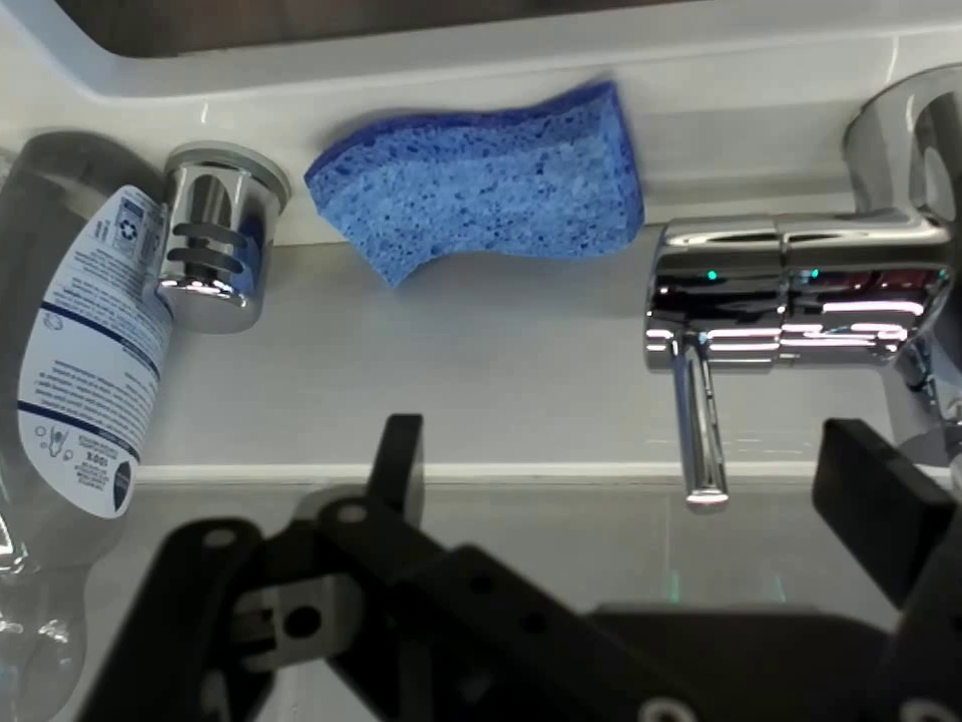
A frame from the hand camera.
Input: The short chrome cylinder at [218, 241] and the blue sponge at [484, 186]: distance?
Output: About 0.096 metres.
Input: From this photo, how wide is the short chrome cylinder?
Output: About 0.035 metres.
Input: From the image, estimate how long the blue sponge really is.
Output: About 0.109 metres.
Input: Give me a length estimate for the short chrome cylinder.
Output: About 0.069 metres.
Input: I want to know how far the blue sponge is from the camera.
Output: About 0.255 metres.
